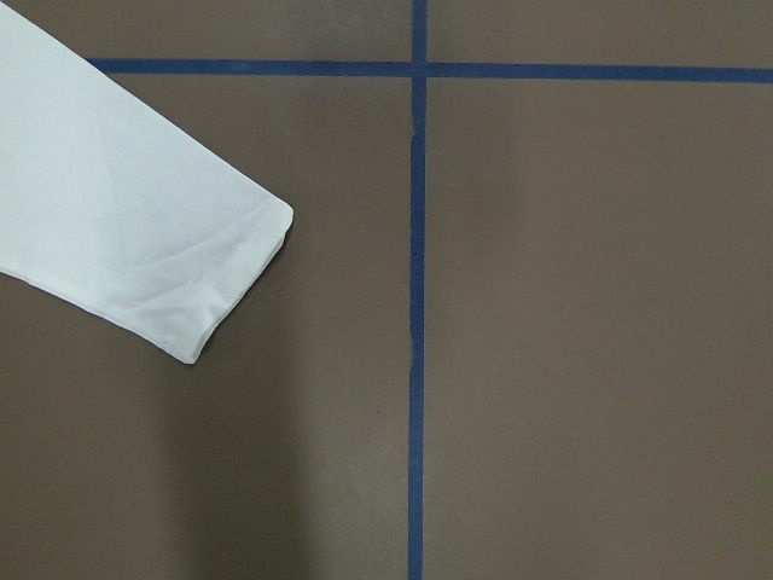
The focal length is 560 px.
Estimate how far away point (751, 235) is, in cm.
38.8
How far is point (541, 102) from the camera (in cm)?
38.2
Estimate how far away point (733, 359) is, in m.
0.388
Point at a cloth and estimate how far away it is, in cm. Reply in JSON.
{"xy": [127, 220], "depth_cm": 37.3}
